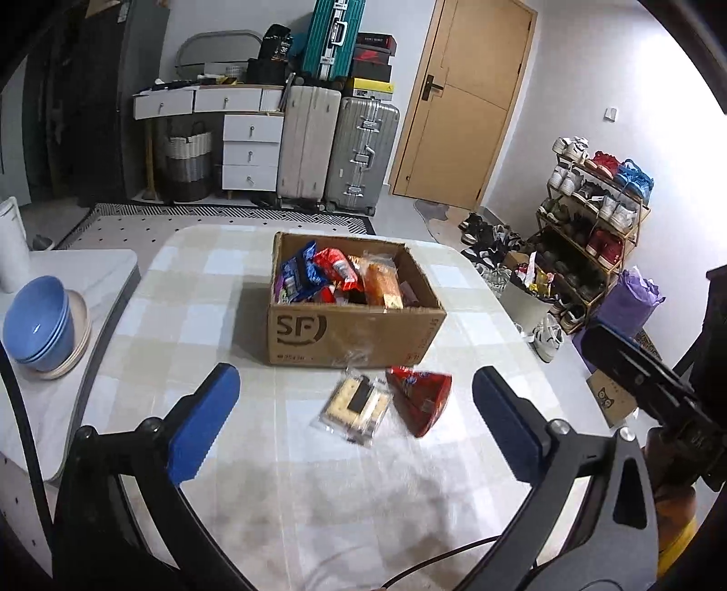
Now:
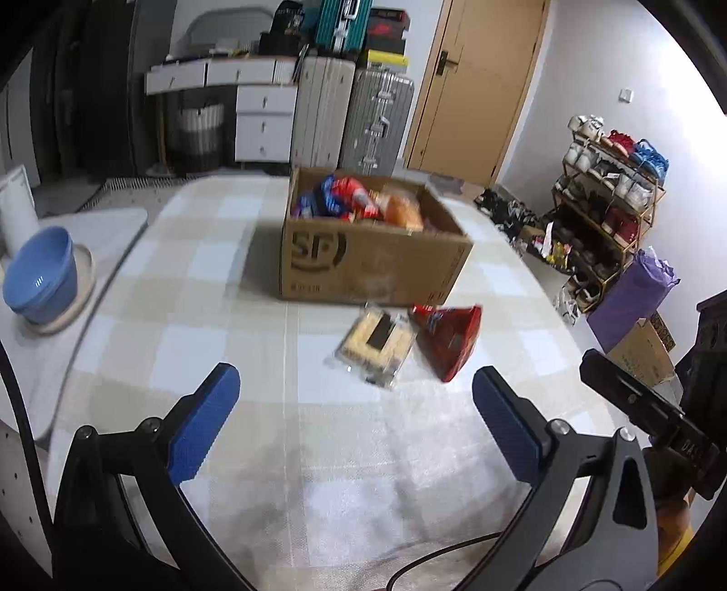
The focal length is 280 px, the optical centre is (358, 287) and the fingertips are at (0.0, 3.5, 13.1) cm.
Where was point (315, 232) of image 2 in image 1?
[297, 315]
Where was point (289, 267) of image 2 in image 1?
[275, 341]
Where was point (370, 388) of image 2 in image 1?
[350, 447]
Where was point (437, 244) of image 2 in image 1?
[412, 317]
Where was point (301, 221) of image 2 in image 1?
[285, 303]
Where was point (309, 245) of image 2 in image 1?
[292, 325]
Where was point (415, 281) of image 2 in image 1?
[391, 348]
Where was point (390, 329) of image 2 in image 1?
[369, 392]
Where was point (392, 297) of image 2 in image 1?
[371, 361]
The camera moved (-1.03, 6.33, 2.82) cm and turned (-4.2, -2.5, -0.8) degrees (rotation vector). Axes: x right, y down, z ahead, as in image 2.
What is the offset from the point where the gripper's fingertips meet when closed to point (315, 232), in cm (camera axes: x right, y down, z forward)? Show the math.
Match in image 1: (297, 315)
Lens distortion: small
Corrected for the turn = (297, 315) rotated by (4.2, 2.5, 0.8) degrees = (310, 293)
Parallax in y = 293 - 232 = 61 px
Pixels from centre = 293 - 287 = 6 px
Depth = (focal length × move down - pixels from centre × move ahead) / parallax = (280 × 6.33 - 6 × 2.82) / 61 = (1772.4 - 16.92) / 61 = 1755.48 / 61 = 28.8 cm
Right of the camera ≈ -4.5 cm
Down from the camera ≈ -5.8 cm
Offset = (right, down, depth) - fingertips = (-4.5, -5.8, 28.8) - (0.0, 3.5, 13.1) = (-4.5, -9.3, 15.7) cm
Between the fingers? no
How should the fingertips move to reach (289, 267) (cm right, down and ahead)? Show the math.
Match in image 1: (275, 341)
Lens distortion: too large to triangulate
Depth ≈ 31.0 cm
Right of the camera ≈ -7.8 cm
Down from the camera ≈ -2.3 cm
Offset = (right, down, depth) - fingertips = (-7.8, -2.3, 31.0) - (0.0, 3.5, 13.1) = (-7.8, -5.8, 17.9) cm
Between the fingers? no
